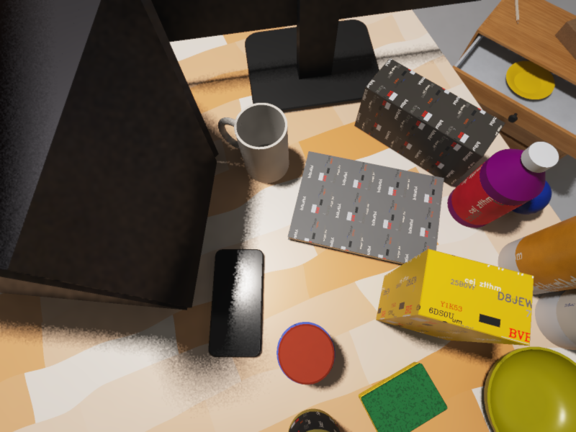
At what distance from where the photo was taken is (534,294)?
0.460m

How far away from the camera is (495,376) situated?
42.6cm

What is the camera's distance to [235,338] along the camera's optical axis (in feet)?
1.476

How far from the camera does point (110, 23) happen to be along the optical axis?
0.238 meters

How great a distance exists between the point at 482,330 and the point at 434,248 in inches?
7.46

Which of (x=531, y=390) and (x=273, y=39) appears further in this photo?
(x=273, y=39)

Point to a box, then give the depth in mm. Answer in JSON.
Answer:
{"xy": [459, 299], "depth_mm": 303}

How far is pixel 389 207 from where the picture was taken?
1.620ft

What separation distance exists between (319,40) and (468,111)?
232 mm

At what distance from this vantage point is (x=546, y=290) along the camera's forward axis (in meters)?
0.428

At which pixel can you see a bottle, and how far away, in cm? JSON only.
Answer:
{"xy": [501, 184], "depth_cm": 39.2}

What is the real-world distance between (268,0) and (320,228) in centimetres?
31.6

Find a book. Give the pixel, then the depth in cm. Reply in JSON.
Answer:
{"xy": [366, 209], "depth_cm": 49.4}

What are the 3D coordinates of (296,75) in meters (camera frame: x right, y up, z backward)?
(0.014, 0.236, -0.578)

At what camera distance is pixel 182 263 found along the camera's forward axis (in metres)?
0.420

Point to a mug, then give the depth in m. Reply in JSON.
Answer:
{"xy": [260, 132], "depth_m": 0.511}

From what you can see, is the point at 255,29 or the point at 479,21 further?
the point at 479,21

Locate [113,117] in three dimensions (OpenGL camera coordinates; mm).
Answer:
(-128, 72, -250)

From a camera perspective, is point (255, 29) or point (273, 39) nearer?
point (255, 29)

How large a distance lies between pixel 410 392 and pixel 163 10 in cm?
57.4

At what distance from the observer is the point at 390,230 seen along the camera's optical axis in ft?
1.584
